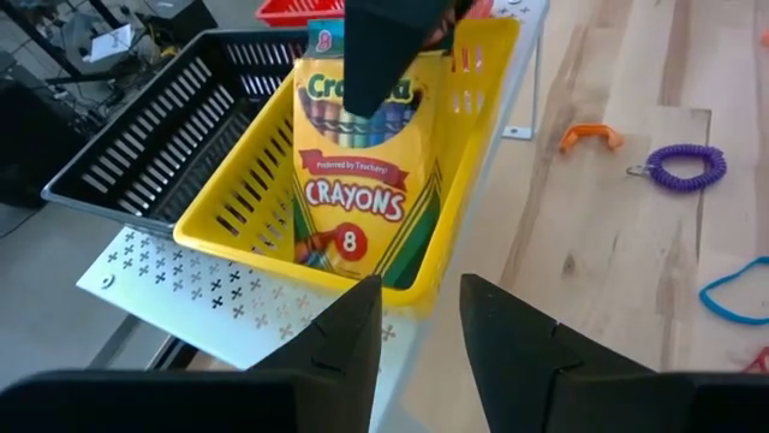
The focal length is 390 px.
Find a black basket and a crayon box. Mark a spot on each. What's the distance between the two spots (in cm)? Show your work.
Black basket: pixel (135, 178), depth ~ 24.4 cm
Crayon box: pixel (367, 170), depth ~ 16.4 cm
Difference across the image ~ 15.1 cm
Depth difference = 24.4 - 16.4 = 8.0 cm
Straight-line distance = sqrt(difference across the image**2 + depth difference**2) = sqrt(15.1**2 + 8.0**2) = 17.1 cm
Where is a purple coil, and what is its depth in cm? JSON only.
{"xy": [679, 150], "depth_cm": 33.9}
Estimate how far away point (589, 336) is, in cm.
27.7
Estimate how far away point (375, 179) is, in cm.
16.4
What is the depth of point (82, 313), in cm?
158.9
